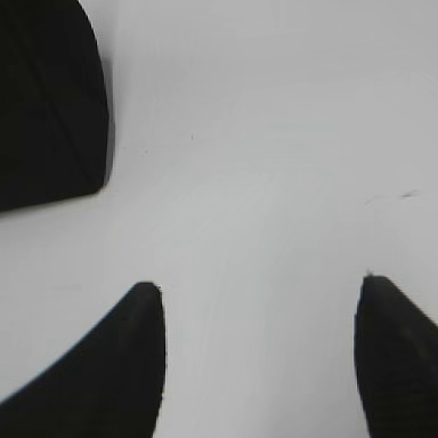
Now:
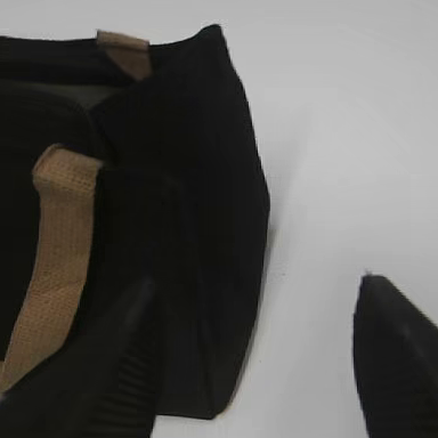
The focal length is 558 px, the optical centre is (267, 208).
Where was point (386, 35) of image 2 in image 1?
out of view
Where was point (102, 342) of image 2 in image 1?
on the gripper
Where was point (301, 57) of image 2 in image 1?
out of view
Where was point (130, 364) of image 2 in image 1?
on the gripper
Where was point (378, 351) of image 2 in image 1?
on the gripper
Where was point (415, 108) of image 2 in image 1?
out of view
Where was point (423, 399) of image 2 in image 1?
on the gripper
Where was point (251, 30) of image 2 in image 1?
out of view
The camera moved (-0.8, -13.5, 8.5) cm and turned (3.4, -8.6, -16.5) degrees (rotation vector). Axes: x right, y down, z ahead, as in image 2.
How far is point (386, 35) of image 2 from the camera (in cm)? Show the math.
Match in image 1: out of view, so can't triangulate
Depth ≈ 55.2 cm
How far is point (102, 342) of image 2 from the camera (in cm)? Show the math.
Match in image 1: it moves with the camera, so can't triangulate
Depth ≈ 9.0 cm
